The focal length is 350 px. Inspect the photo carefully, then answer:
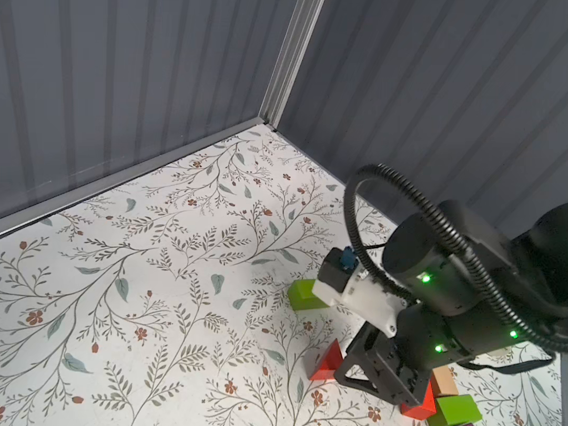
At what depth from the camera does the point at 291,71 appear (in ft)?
2.60

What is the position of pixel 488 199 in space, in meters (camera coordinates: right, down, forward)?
(0.377, -0.021, 0.688)

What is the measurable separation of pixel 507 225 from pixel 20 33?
77.4 cm

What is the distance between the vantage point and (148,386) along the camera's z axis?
0.34m

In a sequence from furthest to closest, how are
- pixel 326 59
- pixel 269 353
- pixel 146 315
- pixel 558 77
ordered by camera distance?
pixel 326 59
pixel 558 77
pixel 269 353
pixel 146 315

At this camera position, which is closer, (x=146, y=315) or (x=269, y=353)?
(x=146, y=315)

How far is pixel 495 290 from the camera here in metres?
0.25

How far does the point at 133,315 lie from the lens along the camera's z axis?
384mm

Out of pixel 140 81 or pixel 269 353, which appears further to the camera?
pixel 140 81

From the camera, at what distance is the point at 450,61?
64.5 cm

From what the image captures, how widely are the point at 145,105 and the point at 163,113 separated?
4.2 cm

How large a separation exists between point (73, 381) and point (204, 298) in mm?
164

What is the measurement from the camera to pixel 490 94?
63.2cm

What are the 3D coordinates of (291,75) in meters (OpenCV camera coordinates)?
(0.012, -0.276, 0.797)

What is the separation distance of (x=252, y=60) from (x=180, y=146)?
8.30 inches

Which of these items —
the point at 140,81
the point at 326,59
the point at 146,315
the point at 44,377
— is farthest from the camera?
the point at 326,59

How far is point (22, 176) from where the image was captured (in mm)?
423

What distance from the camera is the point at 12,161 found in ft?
1.31

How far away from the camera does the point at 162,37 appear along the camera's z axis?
488mm

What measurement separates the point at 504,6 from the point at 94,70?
0.60m

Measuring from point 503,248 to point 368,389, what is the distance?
205 mm

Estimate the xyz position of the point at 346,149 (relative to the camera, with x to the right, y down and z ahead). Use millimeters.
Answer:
(134, -127, 802)

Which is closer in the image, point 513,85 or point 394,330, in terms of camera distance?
point 394,330
